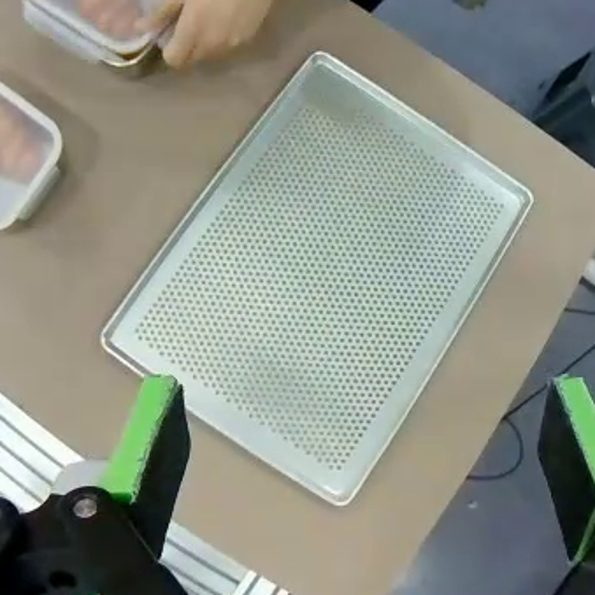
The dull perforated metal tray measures 30.8 cm across.
